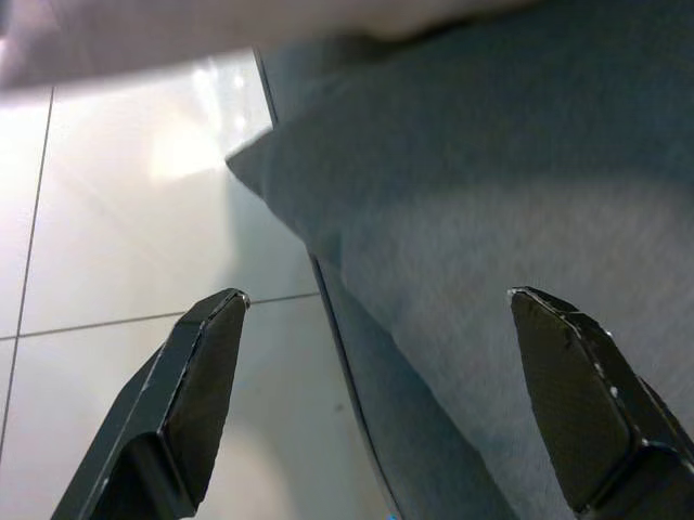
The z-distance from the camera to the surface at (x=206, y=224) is 70.4 centimetres.
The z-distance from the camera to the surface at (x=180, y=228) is 70.1 centimetres.
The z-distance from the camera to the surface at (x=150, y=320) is 64.4 centimetres.
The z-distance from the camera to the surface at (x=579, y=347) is 8.2 centimetres.
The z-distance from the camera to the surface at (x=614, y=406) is 7.2 centimetres.
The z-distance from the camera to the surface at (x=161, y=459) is 6.8 centimetres.
